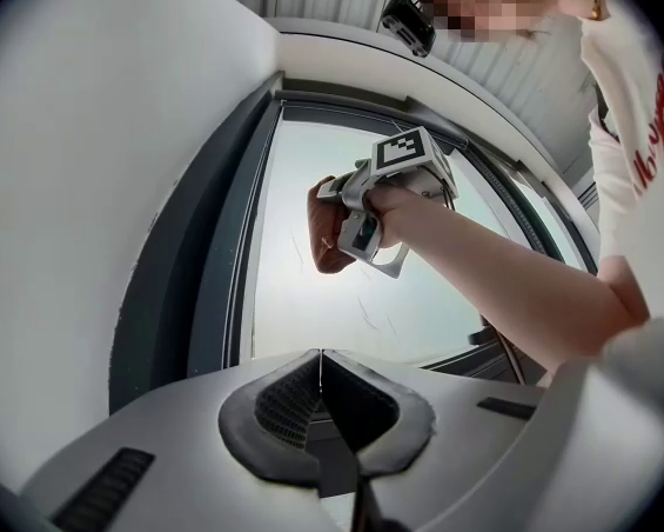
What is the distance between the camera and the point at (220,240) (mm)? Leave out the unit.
158
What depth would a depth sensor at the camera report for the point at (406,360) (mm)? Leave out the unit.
225
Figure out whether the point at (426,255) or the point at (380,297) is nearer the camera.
point at (426,255)
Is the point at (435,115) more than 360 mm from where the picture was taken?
Yes
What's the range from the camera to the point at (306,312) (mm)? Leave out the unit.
231
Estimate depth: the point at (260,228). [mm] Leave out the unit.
255
